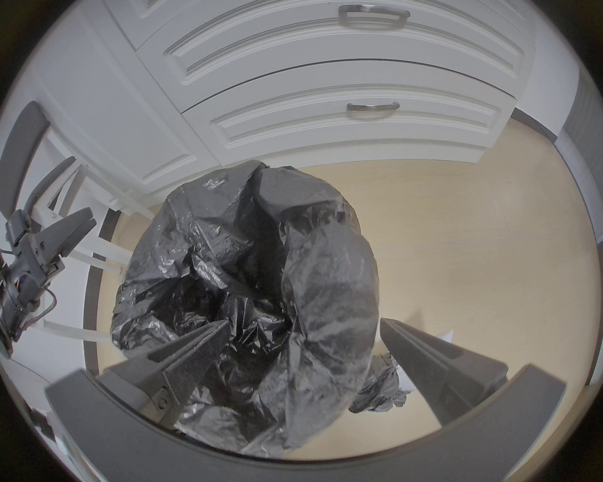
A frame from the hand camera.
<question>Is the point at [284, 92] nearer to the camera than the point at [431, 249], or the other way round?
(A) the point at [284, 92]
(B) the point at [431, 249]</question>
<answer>A</answer>
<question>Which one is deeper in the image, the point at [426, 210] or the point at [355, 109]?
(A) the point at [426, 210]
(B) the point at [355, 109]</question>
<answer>A</answer>
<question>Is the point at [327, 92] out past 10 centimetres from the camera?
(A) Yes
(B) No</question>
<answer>A</answer>
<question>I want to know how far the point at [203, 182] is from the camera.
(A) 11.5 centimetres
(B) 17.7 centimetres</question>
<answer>A</answer>
